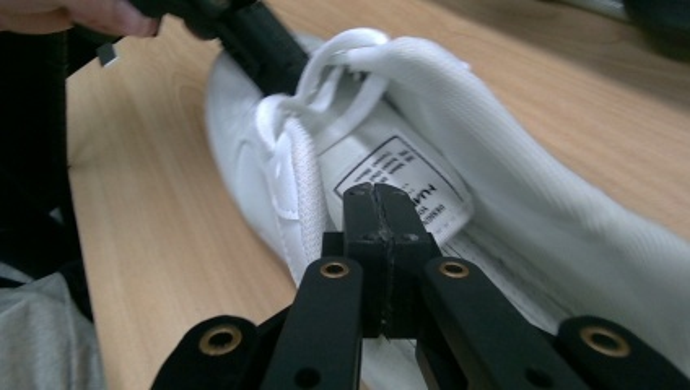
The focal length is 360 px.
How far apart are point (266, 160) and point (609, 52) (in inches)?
8.01

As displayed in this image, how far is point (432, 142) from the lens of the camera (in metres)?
0.136

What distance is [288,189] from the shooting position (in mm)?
127

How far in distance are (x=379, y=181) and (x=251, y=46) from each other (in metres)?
0.078

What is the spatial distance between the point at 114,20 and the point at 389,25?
0.195 meters

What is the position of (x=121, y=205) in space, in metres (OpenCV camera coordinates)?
(-0.171, 0.008, 0.269)

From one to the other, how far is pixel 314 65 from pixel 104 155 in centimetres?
26.9

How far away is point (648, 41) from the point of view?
19.6cm

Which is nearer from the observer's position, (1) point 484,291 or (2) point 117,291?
(1) point 484,291

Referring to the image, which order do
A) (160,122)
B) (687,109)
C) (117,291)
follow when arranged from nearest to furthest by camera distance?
(687,109)
(117,291)
(160,122)

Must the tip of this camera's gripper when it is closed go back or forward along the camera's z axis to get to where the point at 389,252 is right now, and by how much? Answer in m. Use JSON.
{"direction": "back", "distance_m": 0.033}

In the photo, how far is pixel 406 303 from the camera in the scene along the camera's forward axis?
0.263ft

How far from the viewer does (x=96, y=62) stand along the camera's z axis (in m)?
0.411

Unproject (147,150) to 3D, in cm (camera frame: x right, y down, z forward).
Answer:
(-16.4, -3.7, 29.3)

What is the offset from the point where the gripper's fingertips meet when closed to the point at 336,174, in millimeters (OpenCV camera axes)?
(-12, -14, 23)

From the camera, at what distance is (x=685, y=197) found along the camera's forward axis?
152 mm

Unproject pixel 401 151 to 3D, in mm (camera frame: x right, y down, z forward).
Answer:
(22, -16, 136)

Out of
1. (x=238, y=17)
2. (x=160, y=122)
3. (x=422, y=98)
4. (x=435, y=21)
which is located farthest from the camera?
(x=160, y=122)

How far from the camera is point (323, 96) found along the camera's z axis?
0.135m

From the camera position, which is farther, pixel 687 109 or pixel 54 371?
pixel 54 371

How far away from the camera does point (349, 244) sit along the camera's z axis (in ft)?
0.261

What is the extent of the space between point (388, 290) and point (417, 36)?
0.756 feet

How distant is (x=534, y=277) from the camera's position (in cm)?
13.3

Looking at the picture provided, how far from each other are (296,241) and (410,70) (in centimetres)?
6.9

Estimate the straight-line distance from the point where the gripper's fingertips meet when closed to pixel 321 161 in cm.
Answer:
3.5

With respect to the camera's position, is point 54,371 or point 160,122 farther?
point 160,122

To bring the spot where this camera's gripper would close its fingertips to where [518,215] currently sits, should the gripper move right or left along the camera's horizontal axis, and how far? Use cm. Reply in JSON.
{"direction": "right", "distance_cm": 4.7}
